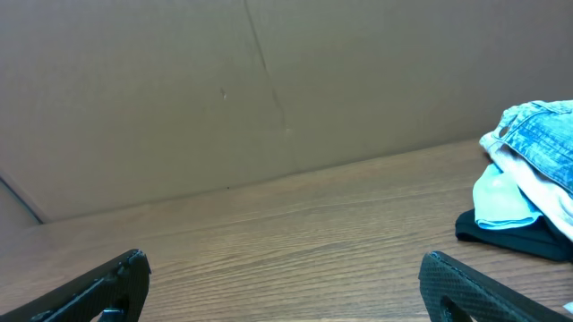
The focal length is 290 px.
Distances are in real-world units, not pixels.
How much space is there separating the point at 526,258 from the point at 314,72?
41.9 cm

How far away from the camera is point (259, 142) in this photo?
642 millimetres

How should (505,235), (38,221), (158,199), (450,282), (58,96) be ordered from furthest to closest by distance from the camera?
(38,221), (158,199), (58,96), (505,235), (450,282)

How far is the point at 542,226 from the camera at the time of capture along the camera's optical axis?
0.297 m

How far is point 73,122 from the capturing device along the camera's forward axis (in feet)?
2.242

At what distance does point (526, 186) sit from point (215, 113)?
1.743ft

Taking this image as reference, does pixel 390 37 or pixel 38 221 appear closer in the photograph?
pixel 390 37

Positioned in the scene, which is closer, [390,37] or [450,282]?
[450,282]

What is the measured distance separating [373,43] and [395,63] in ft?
0.183

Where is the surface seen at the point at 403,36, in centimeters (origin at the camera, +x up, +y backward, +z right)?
(21.8, -50.7, 21.0)

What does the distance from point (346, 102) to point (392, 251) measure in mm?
313

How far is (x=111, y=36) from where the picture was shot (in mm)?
569

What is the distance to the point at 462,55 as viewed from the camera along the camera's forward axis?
1.677 ft

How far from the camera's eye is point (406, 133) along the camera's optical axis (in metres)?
0.591

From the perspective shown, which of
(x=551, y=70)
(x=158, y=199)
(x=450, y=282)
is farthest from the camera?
(x=158, y=199)

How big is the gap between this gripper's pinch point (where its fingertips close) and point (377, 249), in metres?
0.314

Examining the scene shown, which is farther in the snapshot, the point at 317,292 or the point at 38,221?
the point at 38,221

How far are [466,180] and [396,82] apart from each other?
8.43 inches

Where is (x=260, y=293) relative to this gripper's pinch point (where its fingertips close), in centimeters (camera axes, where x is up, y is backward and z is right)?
(-13.5, -27.1, -3.0)

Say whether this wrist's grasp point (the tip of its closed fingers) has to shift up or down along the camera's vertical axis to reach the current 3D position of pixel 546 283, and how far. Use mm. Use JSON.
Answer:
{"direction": "down", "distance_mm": 80}

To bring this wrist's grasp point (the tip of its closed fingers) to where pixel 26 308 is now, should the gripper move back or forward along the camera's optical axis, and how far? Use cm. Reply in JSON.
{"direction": "back", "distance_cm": 3.7}

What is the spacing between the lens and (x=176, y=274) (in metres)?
0.456

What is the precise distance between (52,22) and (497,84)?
86.2cm

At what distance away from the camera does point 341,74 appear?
551 millimetres

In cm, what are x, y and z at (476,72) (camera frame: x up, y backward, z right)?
(15.8, -52.2, 35.0)

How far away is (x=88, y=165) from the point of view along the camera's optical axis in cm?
74.4

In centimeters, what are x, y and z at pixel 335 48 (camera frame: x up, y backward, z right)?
(20.3, -53.0, 9.4)
